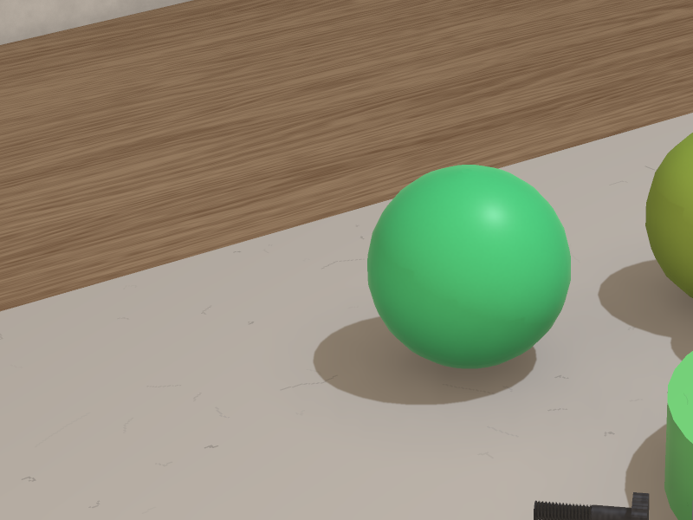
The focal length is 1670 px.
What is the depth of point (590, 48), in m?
3.337
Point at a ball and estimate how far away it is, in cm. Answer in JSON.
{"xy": [469, 266], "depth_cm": 43.8}
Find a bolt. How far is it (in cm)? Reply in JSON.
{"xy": [593, 510], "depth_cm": 38.6}
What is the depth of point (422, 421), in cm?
44.5
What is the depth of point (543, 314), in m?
0.449
